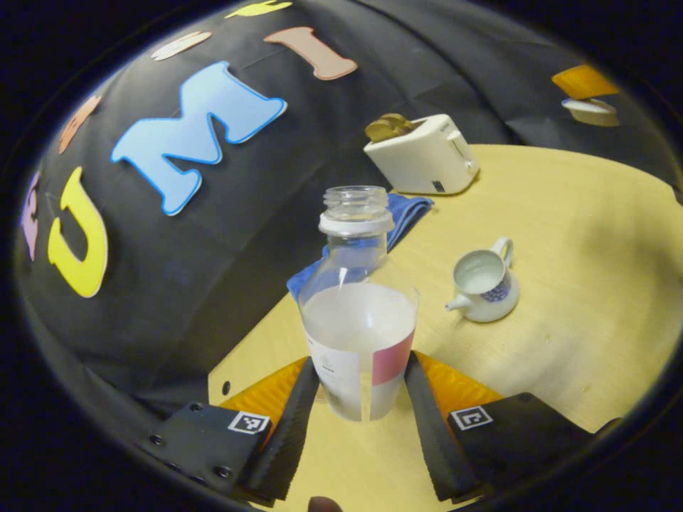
> 30 in: is the cream toaster at column 424, row 155 farther than that from the camera?
(A) Yes
(B) No
(B) No
> What's the 3D distance the cream toaster at column 424, row 155 to the white teapot at column 485, row 281?
(A) 7 in
(B) 11 in
(B) 11 in
> The white teapot at column 485, row 281 closer than the blue cloth at column 406, row 212?
(A) Yes
(B) No
(A) Yes
> distance from camera to point column 546, row 296?
(A) 5 in
(B) 3 in
(C) 7 in
(D) 11 in
(C) 7 in
